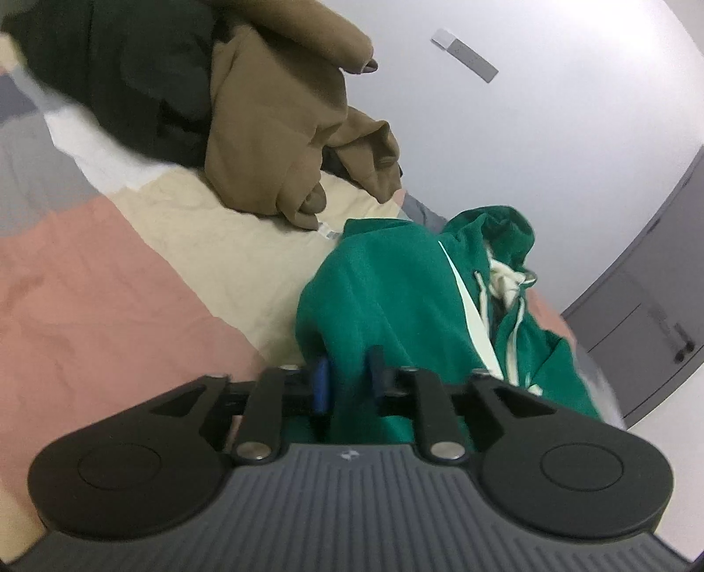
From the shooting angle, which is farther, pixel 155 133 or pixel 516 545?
pixel 155 133

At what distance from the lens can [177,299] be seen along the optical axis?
0.694ft

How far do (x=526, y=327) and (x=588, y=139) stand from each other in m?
1.507

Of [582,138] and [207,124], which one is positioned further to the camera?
[582,138]

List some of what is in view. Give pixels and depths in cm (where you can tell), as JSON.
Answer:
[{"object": "brown garment", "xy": [281, 131], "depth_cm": 31.6}, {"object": "grey wardrobe", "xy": [650, 325]}, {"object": "bed", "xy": [110, 299], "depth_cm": 17.3}]

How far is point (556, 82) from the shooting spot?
4.058ft

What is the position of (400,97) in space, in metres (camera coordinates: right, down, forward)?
(0.229, -0.911, 1.453)

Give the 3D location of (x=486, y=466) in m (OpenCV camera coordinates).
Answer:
(0.026, 0.036, 0.054)

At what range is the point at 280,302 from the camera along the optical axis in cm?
27.4

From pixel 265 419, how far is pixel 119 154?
0.324m

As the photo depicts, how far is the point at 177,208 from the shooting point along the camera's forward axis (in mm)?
267

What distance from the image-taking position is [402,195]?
64.9 cm

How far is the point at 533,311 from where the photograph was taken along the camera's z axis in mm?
642

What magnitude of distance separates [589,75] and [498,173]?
0.826 metres

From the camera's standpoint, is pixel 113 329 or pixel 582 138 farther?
pixel 582 138

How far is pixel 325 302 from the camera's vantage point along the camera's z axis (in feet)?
0.556

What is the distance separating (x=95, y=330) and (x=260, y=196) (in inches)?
7.60

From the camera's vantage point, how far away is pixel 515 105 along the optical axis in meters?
1.355
